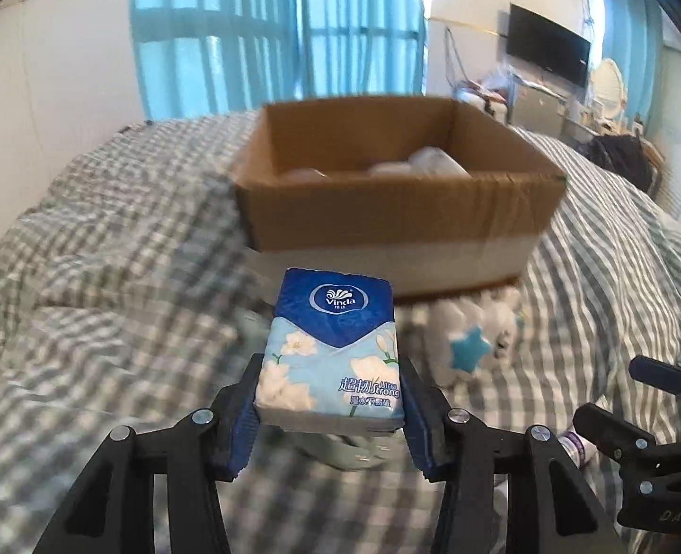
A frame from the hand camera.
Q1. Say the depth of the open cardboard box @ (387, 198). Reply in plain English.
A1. I'd estimate 139 mm.

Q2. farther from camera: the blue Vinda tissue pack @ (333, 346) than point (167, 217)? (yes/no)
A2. no

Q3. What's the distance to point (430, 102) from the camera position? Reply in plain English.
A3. 268 mm.

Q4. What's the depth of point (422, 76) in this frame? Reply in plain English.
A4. Point (422, 76) sits about 1680 mm away.

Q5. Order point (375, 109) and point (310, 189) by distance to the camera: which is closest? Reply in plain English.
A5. point (310, 189)

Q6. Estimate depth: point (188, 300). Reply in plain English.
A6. It's about 191 mm away.

